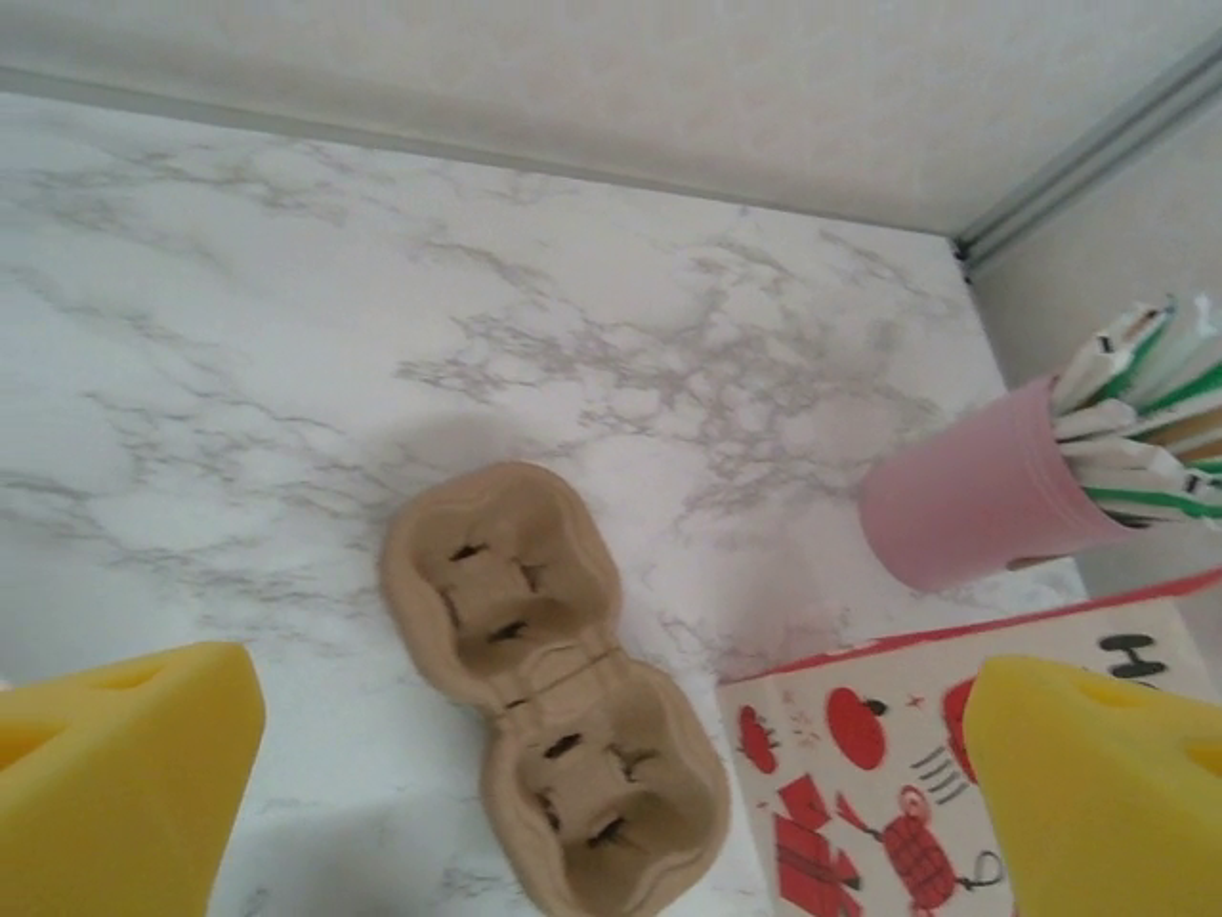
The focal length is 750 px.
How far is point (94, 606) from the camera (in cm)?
33.6
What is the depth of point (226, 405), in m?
0.394
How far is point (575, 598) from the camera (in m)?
0.384
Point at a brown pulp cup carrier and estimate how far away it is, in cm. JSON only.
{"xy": [604, 791], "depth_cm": 37.4}
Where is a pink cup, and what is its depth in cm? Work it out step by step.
Position in the image: (982, 497)
Edges: (945, 429), (1016, 563)
Apparent span = sqrt((1016 - 945)^2 + (563 - 429)^2) = 152 px
True span ≈ 9.7 cm
Depth = focal length * true span / apparent span = 750 * 9.7 / 152 = 47.9 cm
